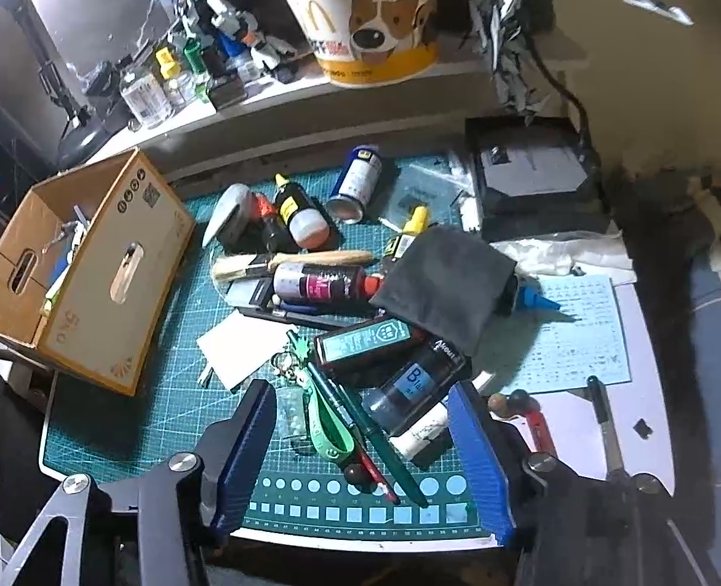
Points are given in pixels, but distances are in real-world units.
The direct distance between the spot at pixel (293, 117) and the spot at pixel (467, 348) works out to 0.397 m.
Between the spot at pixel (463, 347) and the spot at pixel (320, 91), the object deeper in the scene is the spot at pixel (320, 91).
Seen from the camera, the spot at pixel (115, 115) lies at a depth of 0.431 m.
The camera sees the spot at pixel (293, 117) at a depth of 0.493 m.
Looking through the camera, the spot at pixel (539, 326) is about 0.333 m away.
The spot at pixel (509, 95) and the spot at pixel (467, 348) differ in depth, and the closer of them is the spot at pixel (467, 348).
